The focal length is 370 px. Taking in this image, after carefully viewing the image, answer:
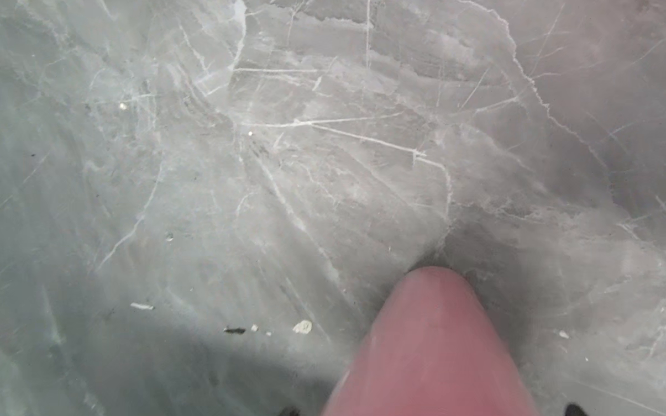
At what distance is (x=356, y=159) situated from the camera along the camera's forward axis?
10.28 inches

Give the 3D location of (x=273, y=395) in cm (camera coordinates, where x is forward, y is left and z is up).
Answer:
(26.9, 3.7, -12.1)

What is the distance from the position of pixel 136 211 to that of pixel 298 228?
126 mm

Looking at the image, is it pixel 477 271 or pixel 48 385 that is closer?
pixel 477 271

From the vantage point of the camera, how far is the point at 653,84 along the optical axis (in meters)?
0.199

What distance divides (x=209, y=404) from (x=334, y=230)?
0.144 m

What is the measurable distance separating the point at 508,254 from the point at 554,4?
15.9 cm

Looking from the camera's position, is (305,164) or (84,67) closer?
(305,164)

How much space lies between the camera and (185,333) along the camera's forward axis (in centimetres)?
29.5

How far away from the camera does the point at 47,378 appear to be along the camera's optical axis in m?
0.332

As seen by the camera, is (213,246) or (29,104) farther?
(29,104)

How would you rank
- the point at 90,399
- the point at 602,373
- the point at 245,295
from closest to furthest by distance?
the point at 602,373 < the point at 245,295 < the point at 90,399

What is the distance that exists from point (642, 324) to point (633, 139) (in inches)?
4.31

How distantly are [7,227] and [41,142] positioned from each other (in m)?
0.067

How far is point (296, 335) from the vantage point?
0.876ft

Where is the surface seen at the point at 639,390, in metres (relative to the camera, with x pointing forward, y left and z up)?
(0.191, -0.188, -0.106)

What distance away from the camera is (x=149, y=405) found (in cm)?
30.1

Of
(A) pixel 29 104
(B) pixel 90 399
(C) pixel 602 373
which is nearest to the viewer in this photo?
(C) pixel 602 373

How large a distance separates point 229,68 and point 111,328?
0.649 ft

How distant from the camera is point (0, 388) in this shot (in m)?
0.345

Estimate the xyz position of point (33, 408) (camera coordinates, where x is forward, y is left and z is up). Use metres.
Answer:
(0.334, 0.215, -0.140)

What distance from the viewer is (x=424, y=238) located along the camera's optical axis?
0.242m

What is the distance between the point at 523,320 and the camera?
0.217m
